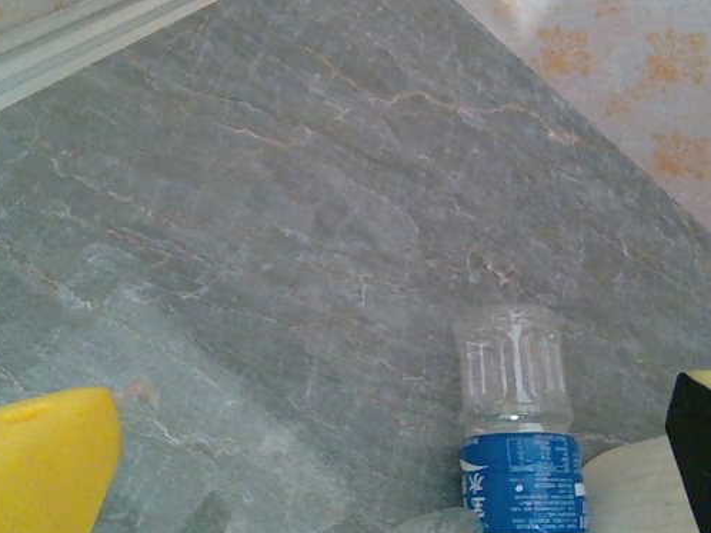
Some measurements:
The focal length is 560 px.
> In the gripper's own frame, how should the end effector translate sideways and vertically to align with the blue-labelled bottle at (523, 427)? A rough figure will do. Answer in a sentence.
The sideways and vertical offset from the gripper's axis to the blue-labelled bottle at (523, 427) is 3 inches to the right and 7 inches down.
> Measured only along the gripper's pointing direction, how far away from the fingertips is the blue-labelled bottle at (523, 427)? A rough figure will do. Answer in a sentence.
The fingertips would draw level with the blue-labelled bottle at (523, 427) after a forward move of 6 inches.
